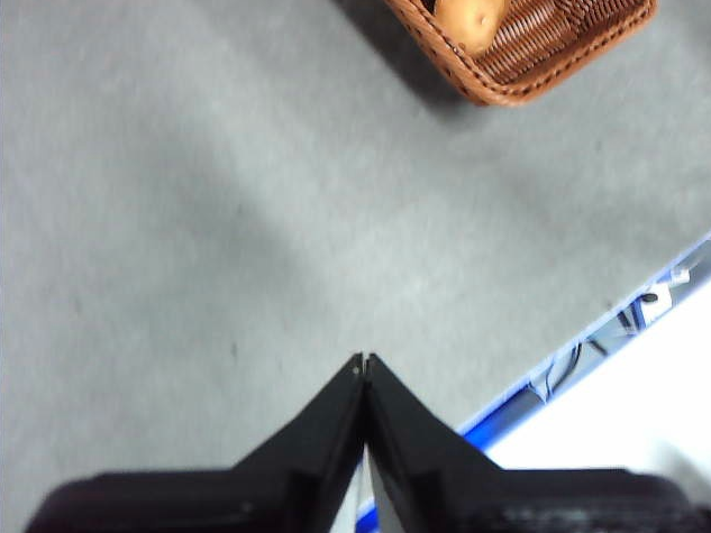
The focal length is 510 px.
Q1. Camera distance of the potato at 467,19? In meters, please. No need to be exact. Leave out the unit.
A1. 0.46

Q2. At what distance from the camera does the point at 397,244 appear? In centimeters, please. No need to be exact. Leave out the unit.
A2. 44

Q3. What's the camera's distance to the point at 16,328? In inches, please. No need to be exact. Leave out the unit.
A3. 15

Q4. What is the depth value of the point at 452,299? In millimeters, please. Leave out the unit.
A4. 431

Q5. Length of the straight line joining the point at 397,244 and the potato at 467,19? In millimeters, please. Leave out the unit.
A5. 212

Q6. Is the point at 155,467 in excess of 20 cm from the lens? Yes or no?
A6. yes

